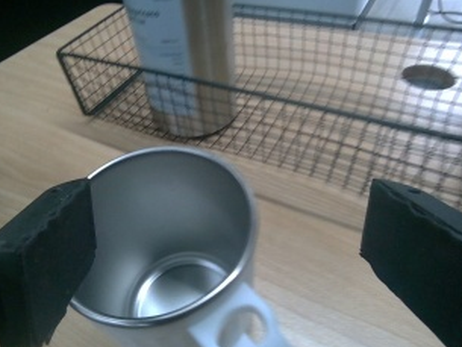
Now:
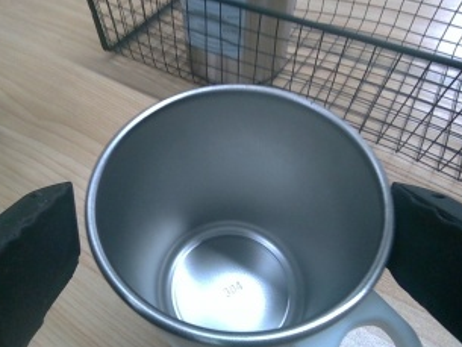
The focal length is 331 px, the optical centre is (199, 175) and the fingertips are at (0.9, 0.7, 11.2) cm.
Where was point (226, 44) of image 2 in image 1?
[178, 107]
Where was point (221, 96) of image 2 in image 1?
[152, 156]
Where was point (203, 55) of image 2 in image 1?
[162, 116]
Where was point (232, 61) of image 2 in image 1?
[186, 119]
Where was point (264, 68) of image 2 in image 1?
[213, 124]
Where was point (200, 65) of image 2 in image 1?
[162, 124]
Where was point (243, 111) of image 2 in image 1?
[166, 167]
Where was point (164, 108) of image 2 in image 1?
[109, 167]
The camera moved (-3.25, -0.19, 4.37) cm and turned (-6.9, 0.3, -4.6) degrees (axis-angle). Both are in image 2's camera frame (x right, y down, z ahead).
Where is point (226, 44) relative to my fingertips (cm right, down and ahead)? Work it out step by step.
Match in image 1: (178, 107)
Lens distortion: small
With the camera's turn undone = (178, 107) rotated by (6.9, -0.3, 4.6) degrees = (183, 63)
Parallax in x = 183 - 226 = -43 px
Pixels from centre = 183 - 199 = -16 px
Depth = (focal length * move right - pixels from centre * move ahead) / parallax = (331 * (-3.25) - (-16) * 4.37) / (-43) = (-1075.75 - (-69.92)) / (-43) = -1005.83 / (-43) = 23.4 cm
Right of the camera = (x - centre x) * depth / focal length = (226 - 199) * 23.4 / 331 = 1.9 cm
Down from the camera = (y - centre y) * depth / focal length = (44 - 175) * 23.4 / 331 = -9.3 cm
Offset = (right, down, depth) - fingertips = (1.9, -9.3, 23.4) - (0.9, 0.7, 11.2) = (1.0, -10.0, 12.2) cm
Between the fingers? no
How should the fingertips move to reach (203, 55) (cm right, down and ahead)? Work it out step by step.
Match in image 1: (162, 116)
Lens distortion: small
With the camera's turn undone = (162, 116) rotated by (6.9, -0.3, 4.6) degrees = (166, 71)
Parallax in x = 166 - 203 = -37 px
Pixels from centre = 166 - 199 = -33 px
Depth = (focal length * move right - pixels from centre * move ahead) / parallax = (331 * (-3.25) - (-33) * 4.37) / (-37) = (-1075.75 - (-144.21)) / (-37) = -931.54 / (-37) = 25.2 cm
Right of the camera = (x - centre x) * depth / focal length = (203 - 199) * 25.2 / 331 = 0.3 cm
Down from the camera = (y - centre y) * depth / focal length = (55 - 175) * 25.2 / 331 = -9.1 cm
Offset = (right, down, depth) - fingertips = (0.3, -9.1, 25.2) - (0.9, 0.7, 11.2) = (-0.6, -9.8, 14.0) cm
Between the fingers? no
